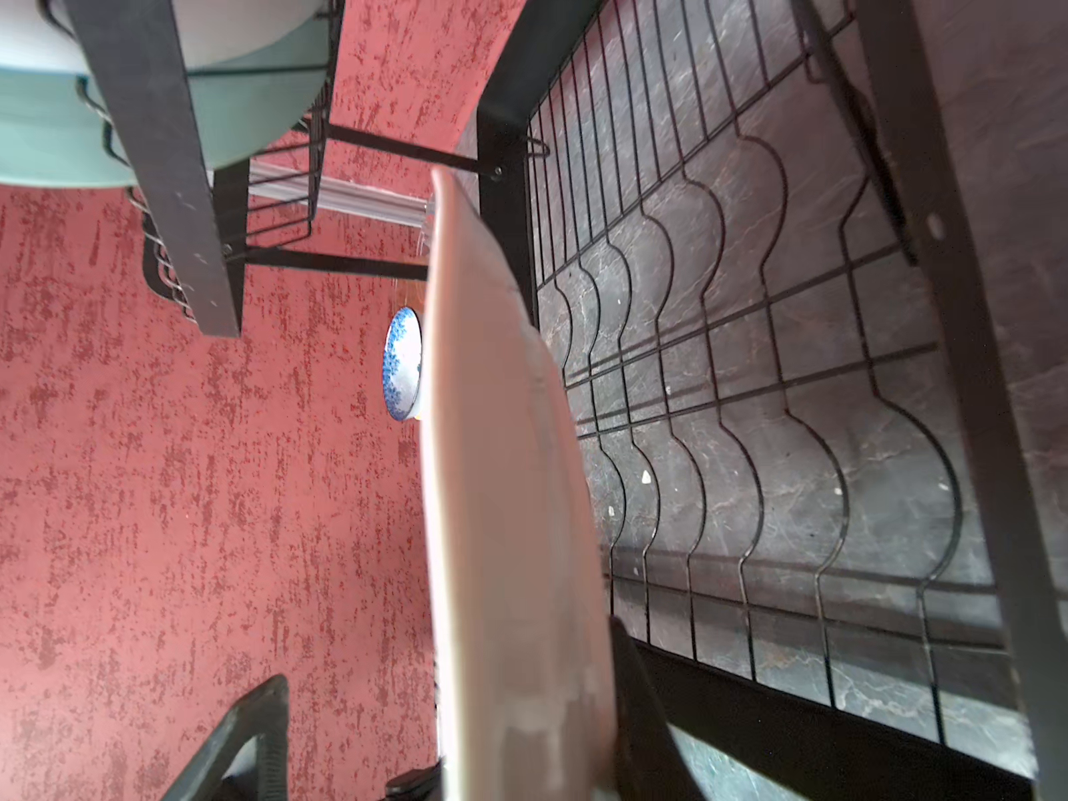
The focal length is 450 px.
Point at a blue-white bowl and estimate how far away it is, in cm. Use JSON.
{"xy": [402, 357], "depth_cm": 50.0}
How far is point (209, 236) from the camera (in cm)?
16.3
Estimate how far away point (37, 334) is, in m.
0.566
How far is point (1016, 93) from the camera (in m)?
0.150
